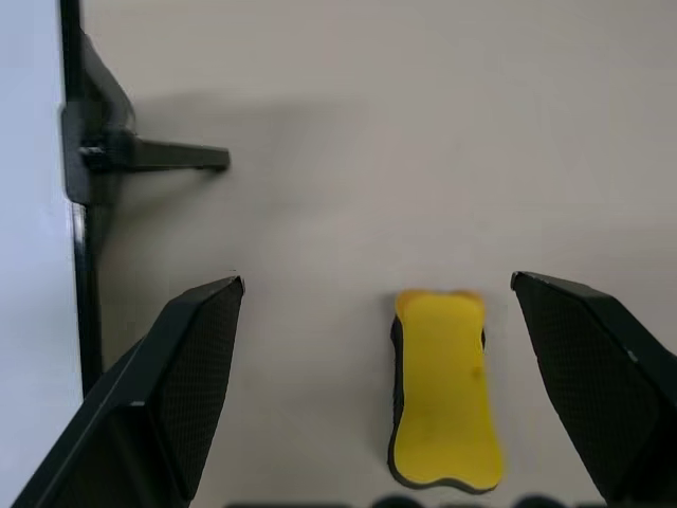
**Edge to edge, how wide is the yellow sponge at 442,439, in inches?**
Roughly 1.4 inches.

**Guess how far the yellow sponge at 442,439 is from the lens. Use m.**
0.160 meters from the camera.

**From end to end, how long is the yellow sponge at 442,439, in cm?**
It's about 7.6 centimeters long.

